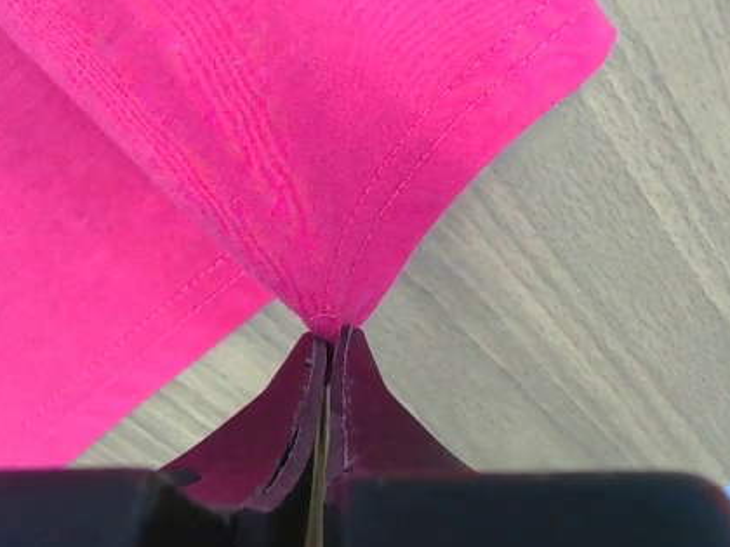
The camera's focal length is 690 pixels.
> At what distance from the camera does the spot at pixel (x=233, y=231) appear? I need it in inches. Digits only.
6.2
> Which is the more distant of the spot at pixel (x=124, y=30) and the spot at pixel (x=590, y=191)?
spot at pixel (x=590, y=191)
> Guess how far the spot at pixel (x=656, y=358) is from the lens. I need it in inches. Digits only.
9.3
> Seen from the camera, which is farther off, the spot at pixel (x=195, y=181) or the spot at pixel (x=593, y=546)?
spot at pixel (x=195, y=181)
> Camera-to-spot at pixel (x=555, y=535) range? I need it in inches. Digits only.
1.3
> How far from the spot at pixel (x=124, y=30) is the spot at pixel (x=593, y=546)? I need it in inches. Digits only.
5.6
